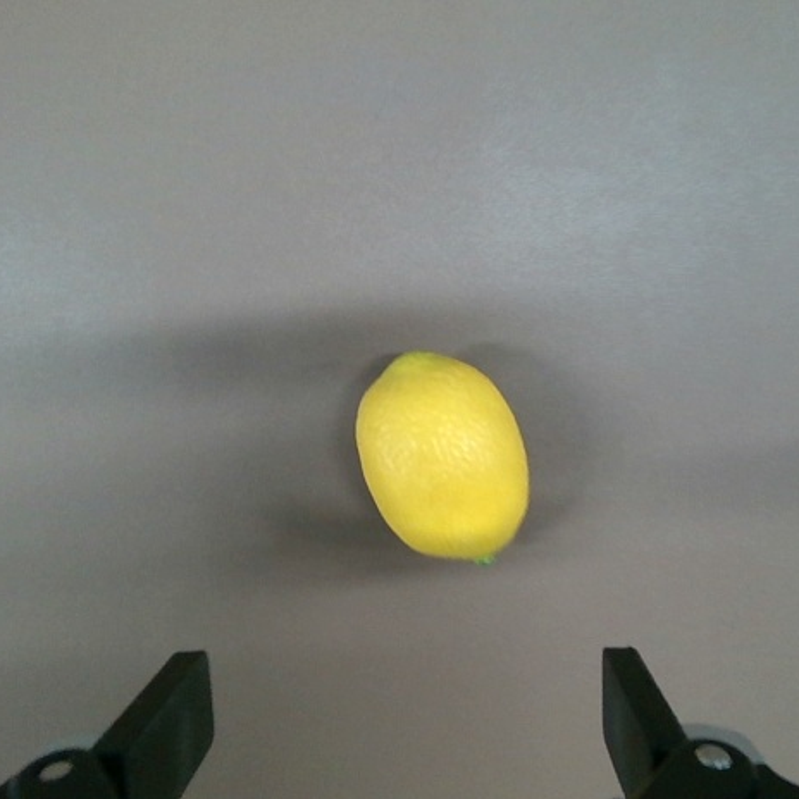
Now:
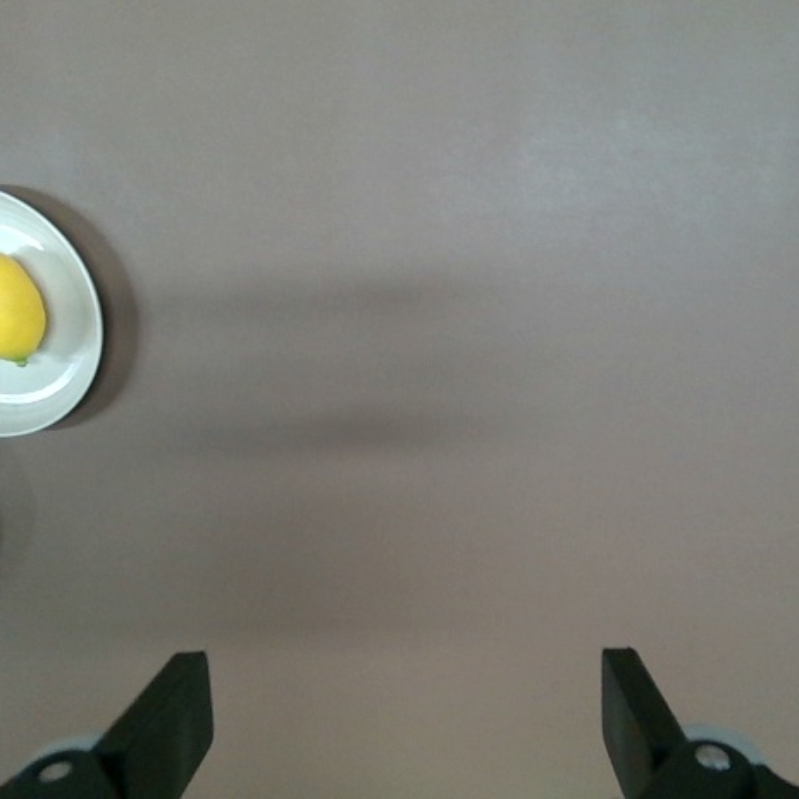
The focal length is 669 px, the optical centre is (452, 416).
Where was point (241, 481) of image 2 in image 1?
[38, 720]
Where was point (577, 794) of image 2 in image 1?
out of view
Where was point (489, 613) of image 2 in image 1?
out of view
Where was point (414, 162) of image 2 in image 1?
[271, 175]
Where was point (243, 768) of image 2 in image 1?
out of view
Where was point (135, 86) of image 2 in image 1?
out of view
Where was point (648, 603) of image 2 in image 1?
out of view
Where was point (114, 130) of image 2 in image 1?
out of view
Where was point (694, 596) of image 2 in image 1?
out of view
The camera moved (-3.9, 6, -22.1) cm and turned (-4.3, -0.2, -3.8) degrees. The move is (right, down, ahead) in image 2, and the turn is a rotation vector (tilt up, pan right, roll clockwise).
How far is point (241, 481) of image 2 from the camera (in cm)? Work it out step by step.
Match in image 1: (38, 720)
Lens distortion: small
Without the rotation = (38, 720) rotated by (4.3, 0.2, 3.8) degrees = (36, 634)
Parallax in x = 36 − 241 = -205 px
Pixels from centre = 36 − 452 = -416 px
Depth = (focal length × move right − pixels from centre × move ahead) / parallax = (669 × (-3.9) − (-416) × (-22.1)) / (-205) = (-2609.1 − 9193.6) / (-205) = -11802.7 / (-205) = 57.6 cm
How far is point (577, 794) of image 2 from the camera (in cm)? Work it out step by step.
Match in image 1: out of view, so can't triangulate
Estimated depth ≈ 64.1 cm
